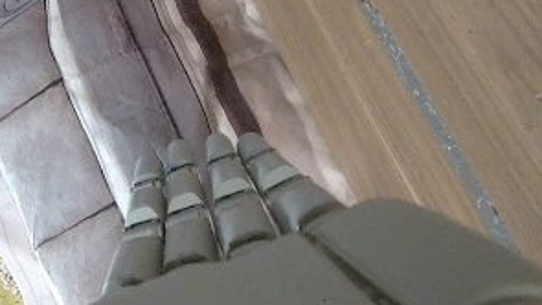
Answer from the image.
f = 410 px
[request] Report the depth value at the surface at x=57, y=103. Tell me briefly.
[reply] Depth: 53.6 centimeters.
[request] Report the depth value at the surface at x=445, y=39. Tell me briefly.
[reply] Depth: 30.6 centimeters.
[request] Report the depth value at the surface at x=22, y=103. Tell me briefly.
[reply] Depth: 53.0 centimeters.
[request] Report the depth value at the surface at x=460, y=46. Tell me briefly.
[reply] Depth: 29.6 centimeters.
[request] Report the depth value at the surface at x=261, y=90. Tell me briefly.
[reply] Depth: 61.3 centimeters.
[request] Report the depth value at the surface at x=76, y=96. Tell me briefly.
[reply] Depth: 53.8 centimeters.
